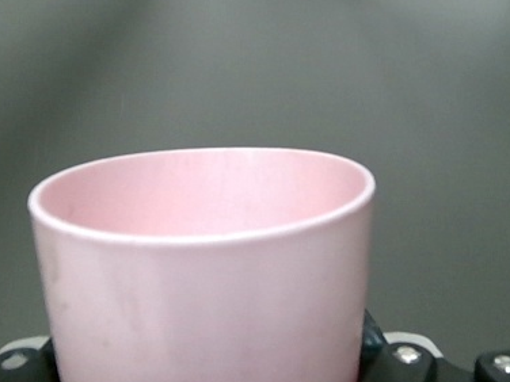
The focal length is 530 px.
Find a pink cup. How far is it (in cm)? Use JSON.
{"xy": [204, 270], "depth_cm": 8.2}
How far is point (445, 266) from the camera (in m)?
0.35
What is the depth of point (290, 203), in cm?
14.2
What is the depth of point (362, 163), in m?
0.45
